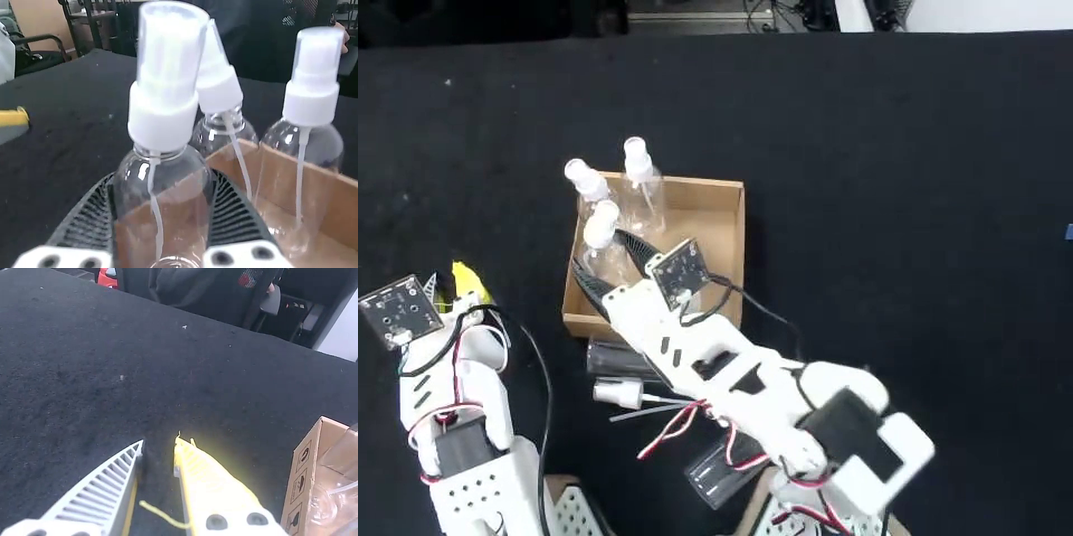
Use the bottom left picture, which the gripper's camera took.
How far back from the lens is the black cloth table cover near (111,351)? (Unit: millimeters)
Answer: 331 mm.
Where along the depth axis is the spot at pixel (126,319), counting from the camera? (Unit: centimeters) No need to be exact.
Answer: 39 cm.
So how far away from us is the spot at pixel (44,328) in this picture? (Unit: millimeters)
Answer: 347 mm.
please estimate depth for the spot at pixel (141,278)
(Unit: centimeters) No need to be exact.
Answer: 62 cm.
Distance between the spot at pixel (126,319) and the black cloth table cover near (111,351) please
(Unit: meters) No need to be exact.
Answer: 0.09 m.
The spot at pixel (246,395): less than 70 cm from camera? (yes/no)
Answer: Yes.
